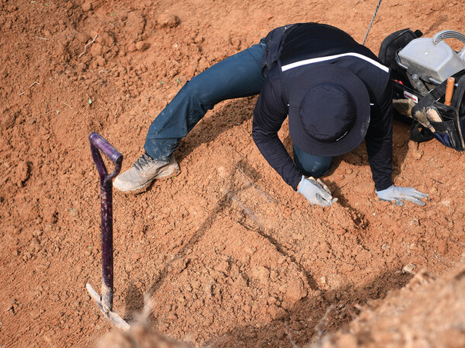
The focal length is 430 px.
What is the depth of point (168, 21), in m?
4.33
